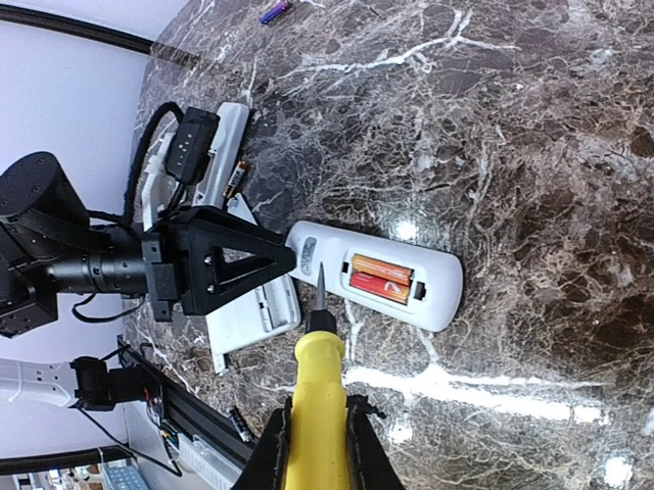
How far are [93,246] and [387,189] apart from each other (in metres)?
0.21

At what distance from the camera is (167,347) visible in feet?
1.56

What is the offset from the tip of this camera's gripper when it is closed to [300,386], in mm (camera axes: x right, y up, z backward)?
(-6, 7, -13)

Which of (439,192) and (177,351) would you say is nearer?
(439,192)

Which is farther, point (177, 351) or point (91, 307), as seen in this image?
point (91, 307)

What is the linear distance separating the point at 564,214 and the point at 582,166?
0.03 meters

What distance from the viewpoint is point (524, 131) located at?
0.17 meters

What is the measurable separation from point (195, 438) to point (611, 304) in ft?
1.57

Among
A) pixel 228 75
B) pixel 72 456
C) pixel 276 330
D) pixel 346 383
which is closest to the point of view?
pixel 346 383

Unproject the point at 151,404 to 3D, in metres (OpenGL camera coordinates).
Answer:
(-0.278, -0.267, -0.501)

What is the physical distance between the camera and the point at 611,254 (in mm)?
132

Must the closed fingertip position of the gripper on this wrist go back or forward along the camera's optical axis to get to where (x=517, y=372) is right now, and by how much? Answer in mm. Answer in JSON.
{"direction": "forward", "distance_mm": 68}

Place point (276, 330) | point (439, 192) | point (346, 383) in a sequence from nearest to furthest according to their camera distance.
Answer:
point (439, 192), point (346, 383), point (276, 330)

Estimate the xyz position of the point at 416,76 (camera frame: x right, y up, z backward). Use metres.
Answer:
(0.068, 0.117, -0.216)

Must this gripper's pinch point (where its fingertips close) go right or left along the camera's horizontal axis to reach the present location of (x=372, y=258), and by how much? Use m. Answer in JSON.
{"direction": "right", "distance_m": 0.033}

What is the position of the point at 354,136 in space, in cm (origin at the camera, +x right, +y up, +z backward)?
(2.8, 8.2, -25.3)

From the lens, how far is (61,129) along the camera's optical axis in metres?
0.61

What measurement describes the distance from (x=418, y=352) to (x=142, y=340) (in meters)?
0.53

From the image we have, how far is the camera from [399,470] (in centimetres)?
20.6

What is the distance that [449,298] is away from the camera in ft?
0.60

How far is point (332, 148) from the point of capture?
267mm

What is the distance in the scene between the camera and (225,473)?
1.169 feet

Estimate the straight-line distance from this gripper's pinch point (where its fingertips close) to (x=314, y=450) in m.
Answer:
0.02

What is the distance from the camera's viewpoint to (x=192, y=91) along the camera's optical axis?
46.9cm

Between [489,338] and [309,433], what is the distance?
0.460ft

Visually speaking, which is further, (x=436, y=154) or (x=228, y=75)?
(x=228, y=75)

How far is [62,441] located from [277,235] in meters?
0.77
